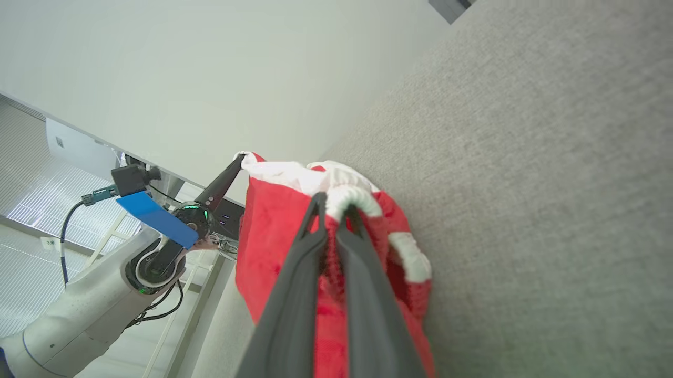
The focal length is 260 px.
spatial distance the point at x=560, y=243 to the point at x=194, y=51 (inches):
29.5
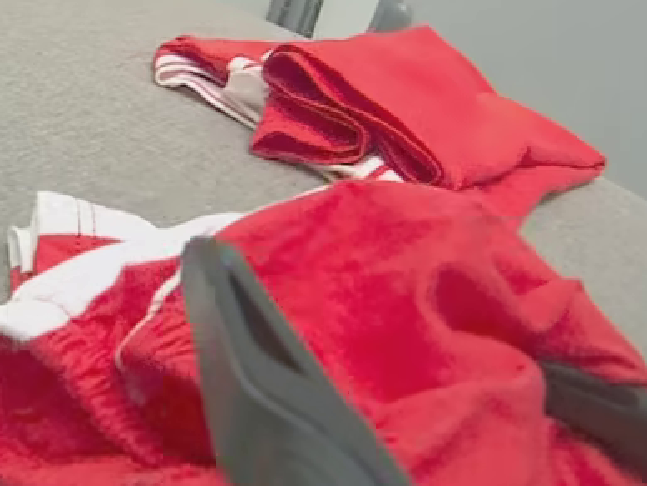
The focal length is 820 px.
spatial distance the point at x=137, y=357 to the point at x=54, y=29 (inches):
11.5
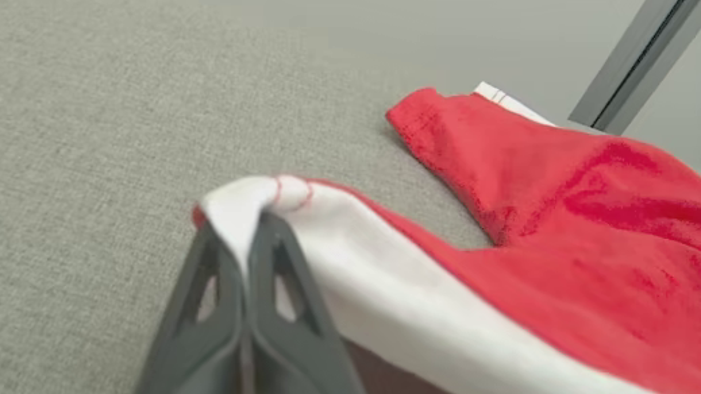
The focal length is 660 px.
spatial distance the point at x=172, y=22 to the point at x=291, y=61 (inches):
2.8
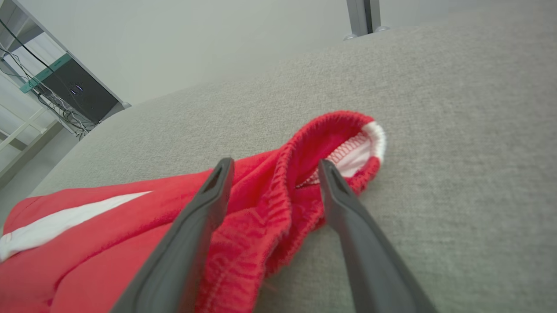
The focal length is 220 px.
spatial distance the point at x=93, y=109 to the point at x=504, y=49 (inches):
78.5
